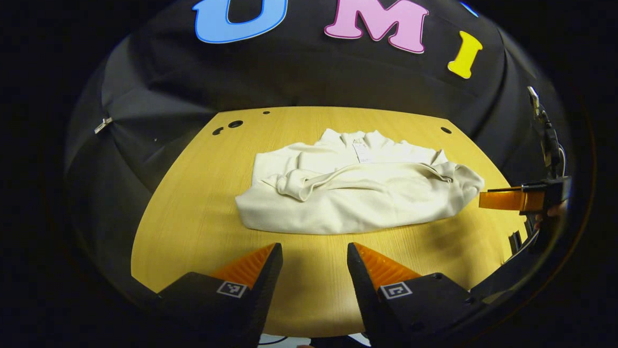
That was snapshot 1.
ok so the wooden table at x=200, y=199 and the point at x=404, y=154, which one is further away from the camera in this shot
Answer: It would be the point at x=404, y=154.
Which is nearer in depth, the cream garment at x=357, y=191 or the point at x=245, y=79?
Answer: The cream garment at x=357, y=191 sits closer.
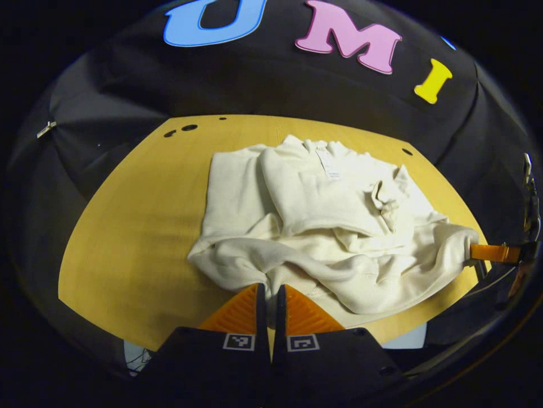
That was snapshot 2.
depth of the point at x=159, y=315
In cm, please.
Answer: The depth is 14.3 cm.
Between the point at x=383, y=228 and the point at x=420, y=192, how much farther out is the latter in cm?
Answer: Just about 10.8 cm.
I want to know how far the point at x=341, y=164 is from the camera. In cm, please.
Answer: Roughly 40.6 cm from the viewpoint.
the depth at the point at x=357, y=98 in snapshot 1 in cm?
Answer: Depth: 58.1 cm.
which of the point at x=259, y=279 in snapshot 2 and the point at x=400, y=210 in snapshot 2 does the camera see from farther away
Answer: My answer is the point at x=400, y=210 in snapshot 2.
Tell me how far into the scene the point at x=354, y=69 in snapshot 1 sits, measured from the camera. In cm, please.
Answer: It's roughly 46.5 cm from the lens.
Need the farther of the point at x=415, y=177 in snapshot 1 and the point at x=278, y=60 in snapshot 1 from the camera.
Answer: That would be the point at x=278, y=60 in snapshot 1.
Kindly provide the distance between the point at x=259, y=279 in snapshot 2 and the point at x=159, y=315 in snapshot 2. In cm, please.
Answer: approx 14.5 cm
